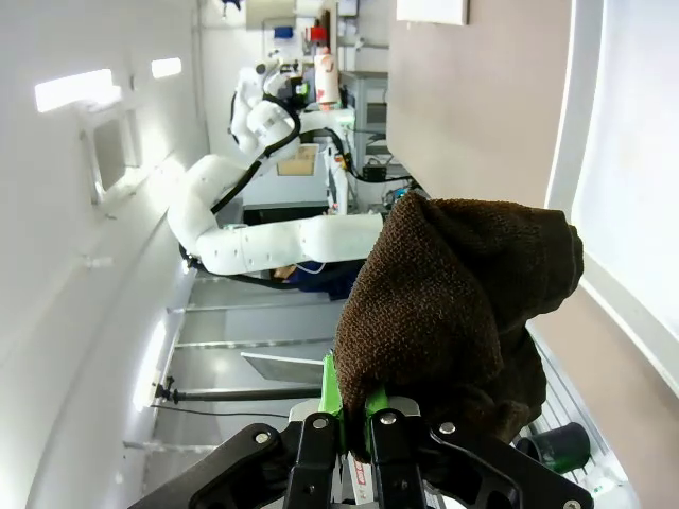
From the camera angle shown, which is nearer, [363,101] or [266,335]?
[363,101]

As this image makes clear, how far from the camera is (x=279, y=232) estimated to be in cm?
91.4

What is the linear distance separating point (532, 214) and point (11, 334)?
2139mm

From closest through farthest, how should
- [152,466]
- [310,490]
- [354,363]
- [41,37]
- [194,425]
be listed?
[310,490] < [354,363] < [41,37] < [152,466] < [194,425]

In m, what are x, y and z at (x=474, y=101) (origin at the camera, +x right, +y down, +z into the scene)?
(0.199, -0.236, 0.511)

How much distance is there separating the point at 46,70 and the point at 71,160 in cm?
61.5

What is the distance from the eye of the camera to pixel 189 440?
112.63 inches

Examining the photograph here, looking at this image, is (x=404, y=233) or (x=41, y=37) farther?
(x=41, y=37)

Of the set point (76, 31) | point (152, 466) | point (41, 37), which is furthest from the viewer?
point (152, 466)

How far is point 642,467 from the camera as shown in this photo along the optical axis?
0.22m

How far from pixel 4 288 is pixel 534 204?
208.9 centimetres

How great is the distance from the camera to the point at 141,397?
9.236ft

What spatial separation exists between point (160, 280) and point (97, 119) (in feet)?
5.71

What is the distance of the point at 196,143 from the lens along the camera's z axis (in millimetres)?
4581

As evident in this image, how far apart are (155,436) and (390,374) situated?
11.414 ft

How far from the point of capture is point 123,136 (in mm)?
2667

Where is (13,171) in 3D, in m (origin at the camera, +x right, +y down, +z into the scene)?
(-1.637, -0.456, 1.406)

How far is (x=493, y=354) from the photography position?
11.8 cm

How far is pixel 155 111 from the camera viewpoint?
3244mm

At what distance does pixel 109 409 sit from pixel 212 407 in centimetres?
105.2

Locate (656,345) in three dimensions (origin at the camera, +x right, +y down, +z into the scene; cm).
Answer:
(23.1, 6.1, 20.9)

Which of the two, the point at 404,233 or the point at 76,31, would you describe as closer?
the point at 404,233

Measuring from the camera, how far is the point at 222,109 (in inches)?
188.76
